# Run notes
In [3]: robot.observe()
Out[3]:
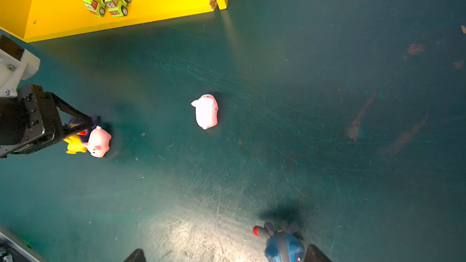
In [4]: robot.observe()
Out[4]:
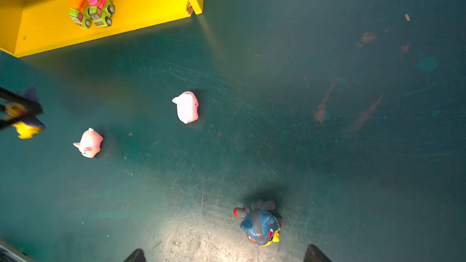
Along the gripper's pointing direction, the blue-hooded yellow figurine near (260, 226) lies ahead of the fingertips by 7 centimeters.
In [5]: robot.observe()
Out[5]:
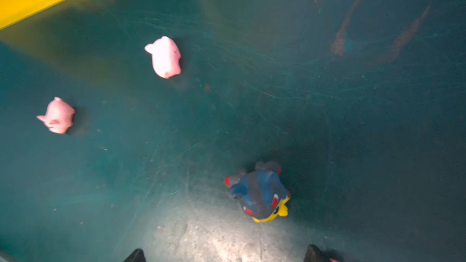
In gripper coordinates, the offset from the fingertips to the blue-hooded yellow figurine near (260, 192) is 3 centimeters to the right, 1 centimeter up and 4 centimeters forward.
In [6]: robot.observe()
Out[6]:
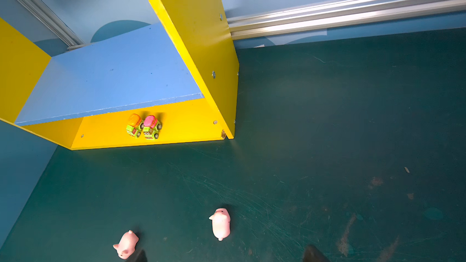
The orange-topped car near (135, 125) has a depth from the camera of 45 centimeters.
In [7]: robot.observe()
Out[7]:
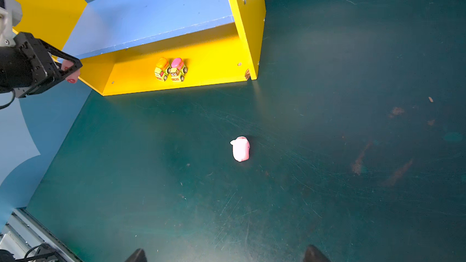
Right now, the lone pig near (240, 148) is 25 centimeters from the gripper tips.
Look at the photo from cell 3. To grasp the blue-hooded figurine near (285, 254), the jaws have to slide right.
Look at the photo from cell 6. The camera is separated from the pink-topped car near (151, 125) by 43 centimeters.
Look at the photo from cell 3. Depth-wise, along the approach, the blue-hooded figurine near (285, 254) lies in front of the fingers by 5 centimeters.
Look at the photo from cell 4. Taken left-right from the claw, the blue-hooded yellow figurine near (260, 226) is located 4 centimeters to the right.
